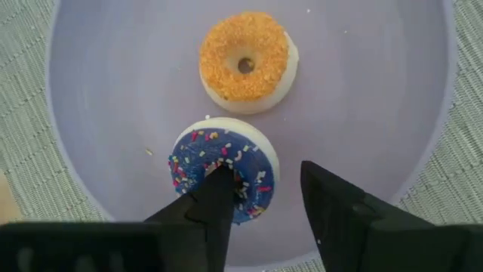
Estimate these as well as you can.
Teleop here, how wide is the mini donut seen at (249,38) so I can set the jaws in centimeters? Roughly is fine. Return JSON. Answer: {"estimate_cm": 5}
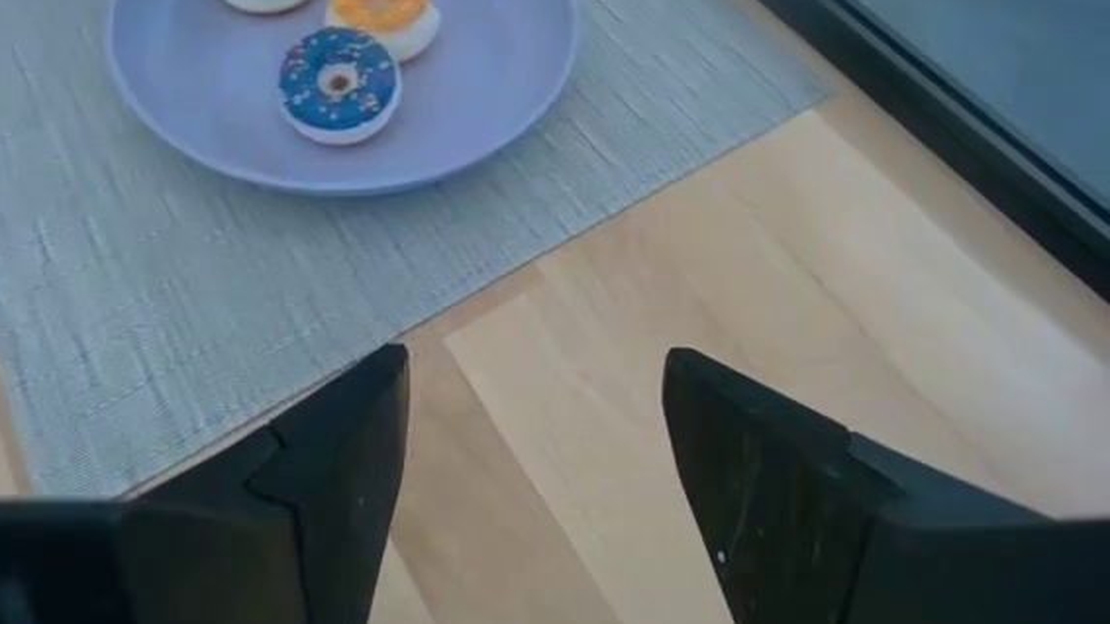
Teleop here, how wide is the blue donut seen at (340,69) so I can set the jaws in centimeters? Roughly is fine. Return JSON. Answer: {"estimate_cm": 5}
